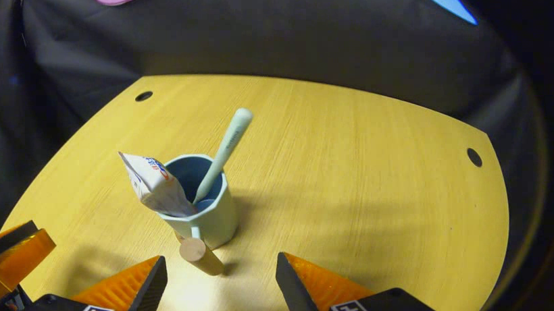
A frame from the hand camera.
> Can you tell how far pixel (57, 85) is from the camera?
Approximately 16.5 inches.
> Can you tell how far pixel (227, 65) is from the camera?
Approximately 20.2 inches.
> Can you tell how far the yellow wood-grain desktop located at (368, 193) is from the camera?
Approximately 13.0 inches.
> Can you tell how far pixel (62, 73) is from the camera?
Approximately 15.4 inches.
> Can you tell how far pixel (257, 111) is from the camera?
Approximately 18.2 inches.
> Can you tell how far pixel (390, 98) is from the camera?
Approximately 20.3 inches.
